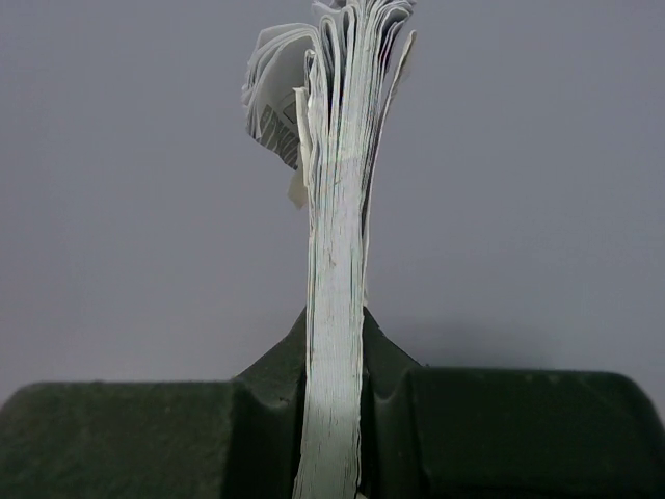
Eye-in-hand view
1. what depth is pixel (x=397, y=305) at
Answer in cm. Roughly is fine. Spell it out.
forty-eight centimetres
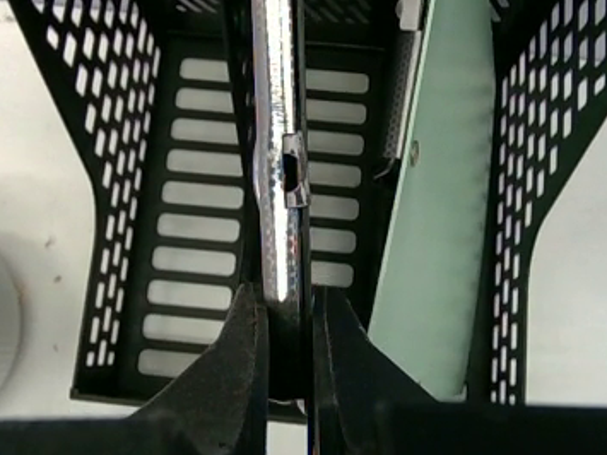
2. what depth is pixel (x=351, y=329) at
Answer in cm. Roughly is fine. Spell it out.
twelve centimetres
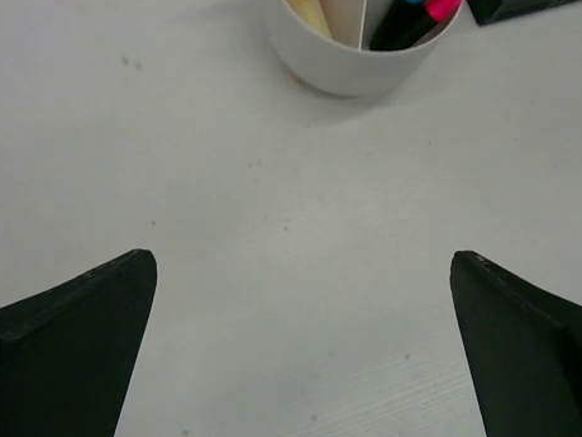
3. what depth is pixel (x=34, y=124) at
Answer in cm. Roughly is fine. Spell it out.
thirty-nine centimetres
